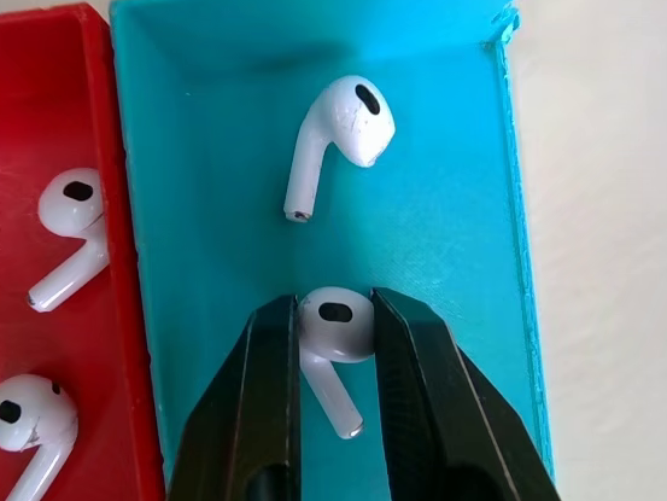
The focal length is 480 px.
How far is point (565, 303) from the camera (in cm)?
11.4
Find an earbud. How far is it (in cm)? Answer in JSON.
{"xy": [29, 412], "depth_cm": 10.6}
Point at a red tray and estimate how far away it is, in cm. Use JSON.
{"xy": [22, 99], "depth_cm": 11.2}
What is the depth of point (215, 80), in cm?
10.8
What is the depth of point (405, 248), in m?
0.107
